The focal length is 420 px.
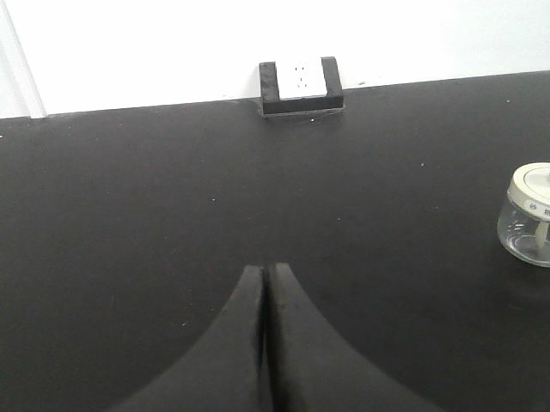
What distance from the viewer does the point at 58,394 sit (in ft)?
1.11

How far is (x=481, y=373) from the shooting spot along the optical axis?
332mm

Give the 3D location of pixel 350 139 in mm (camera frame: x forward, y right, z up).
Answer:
(666, 133, 75)

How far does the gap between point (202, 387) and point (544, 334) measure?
0.39m

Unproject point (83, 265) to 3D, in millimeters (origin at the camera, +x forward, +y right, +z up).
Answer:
(461, -197, -85)

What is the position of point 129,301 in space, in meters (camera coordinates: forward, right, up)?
(0.415, -0.133, -0.112)

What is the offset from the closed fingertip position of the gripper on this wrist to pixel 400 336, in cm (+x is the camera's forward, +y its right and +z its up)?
(24.4, 11.4, -9.8)

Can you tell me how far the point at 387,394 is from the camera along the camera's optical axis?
0.200ft

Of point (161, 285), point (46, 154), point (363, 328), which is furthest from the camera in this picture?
point (46, 154)

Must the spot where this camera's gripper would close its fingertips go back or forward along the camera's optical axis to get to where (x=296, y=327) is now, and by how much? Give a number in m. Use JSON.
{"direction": "back", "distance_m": 0.037}

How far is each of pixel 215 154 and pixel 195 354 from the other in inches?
23.14

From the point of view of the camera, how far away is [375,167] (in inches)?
23.29

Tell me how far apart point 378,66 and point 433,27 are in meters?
0.12

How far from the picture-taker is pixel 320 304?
398 millimetres

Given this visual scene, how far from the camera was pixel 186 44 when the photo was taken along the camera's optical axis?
2.537 feet

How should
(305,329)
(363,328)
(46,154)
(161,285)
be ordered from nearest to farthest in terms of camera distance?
(305,329), (363,328), (161,285), (46,154)

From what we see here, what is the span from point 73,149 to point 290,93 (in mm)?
379

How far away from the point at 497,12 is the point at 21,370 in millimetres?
891

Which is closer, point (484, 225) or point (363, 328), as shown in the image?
point (363, 328)

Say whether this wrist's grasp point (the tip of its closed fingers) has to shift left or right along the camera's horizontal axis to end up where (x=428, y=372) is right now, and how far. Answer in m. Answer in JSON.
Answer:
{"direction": "right", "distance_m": 0.128}

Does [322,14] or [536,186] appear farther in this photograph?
[322,14]

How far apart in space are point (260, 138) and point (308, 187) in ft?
0.54

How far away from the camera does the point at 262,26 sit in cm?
76.6

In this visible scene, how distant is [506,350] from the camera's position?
1.137 feet

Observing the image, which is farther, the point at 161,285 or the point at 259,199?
the point at 259,199

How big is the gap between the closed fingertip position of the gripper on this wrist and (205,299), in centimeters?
30.8

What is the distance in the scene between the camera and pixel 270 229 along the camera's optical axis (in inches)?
19.42
